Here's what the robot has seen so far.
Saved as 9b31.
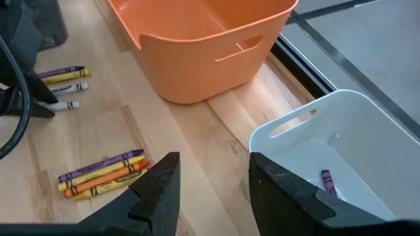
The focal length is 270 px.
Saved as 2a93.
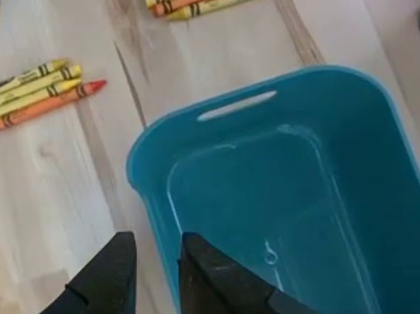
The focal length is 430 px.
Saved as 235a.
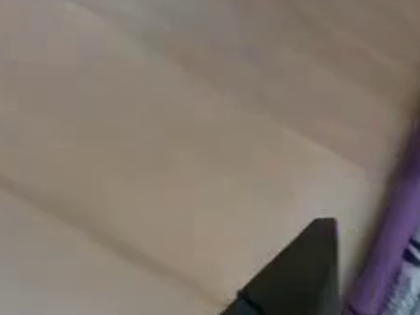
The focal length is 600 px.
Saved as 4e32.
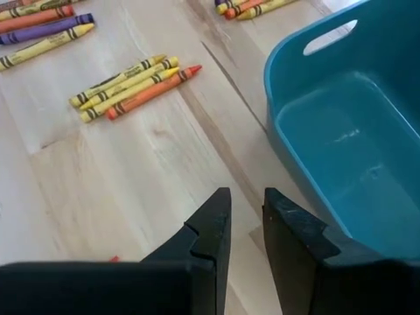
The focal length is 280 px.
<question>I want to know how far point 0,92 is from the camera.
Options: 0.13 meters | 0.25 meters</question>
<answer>0.25 meters</answer>
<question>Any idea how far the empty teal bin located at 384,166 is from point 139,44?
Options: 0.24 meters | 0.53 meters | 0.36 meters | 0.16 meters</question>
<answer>0.24 meters</answer>
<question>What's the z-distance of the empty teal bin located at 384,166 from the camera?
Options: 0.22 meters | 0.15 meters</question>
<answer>0.22 meters</answer>
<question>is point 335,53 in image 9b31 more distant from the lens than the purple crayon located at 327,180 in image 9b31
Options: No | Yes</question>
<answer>Yes</answer>
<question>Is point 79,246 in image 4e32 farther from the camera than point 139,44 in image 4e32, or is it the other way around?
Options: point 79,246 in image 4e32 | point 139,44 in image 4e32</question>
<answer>point 139,44 in image 4e32</answer>
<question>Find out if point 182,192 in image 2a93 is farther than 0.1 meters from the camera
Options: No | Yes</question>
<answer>Yes</answer>
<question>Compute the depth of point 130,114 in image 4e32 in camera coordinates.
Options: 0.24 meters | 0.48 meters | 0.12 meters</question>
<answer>0.24 meters</answer>
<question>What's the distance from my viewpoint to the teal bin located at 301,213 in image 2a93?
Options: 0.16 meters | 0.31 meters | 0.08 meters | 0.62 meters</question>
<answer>0.31 meters</answer>
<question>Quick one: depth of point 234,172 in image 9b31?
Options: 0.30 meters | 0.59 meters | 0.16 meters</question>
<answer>0.30 meters</answer>
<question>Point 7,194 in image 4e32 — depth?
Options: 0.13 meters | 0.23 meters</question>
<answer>0.23 meters</answer>
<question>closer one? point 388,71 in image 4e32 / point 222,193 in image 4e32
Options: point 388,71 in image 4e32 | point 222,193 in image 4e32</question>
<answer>point 222,193 in image 4e32</answer>
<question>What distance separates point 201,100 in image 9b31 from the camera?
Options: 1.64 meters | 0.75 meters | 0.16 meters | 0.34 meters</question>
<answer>0.34 meters</answer>
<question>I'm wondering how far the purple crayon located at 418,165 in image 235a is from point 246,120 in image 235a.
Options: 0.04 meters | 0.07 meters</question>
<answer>0.04 meters</answer>
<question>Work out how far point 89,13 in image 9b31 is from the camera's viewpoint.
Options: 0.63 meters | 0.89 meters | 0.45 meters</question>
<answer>0.45 meters</answer>
